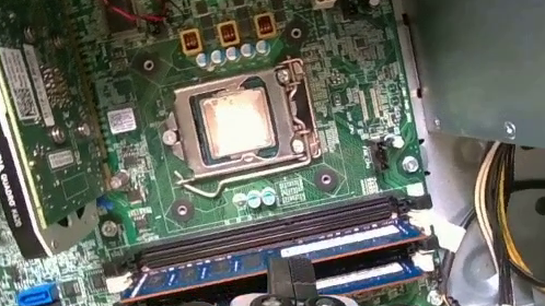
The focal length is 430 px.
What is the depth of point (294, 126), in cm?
21.6
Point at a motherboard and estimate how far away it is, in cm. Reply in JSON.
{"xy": [183, 79], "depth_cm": 21.6}
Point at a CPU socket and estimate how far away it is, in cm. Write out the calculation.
Location: (236, 128)
Opposite edges: (171, 149), (312, 112)
Size in pixels = sqrt((312 - 171)^2 + (149 - 112)^2) = 146 px
True size: about 7.3 cm
Depth = focal length * true size / size in pixels = 430 * 7.3 / 146 = 21.5 cm
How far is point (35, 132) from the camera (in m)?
0.157
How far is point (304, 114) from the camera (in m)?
0.216
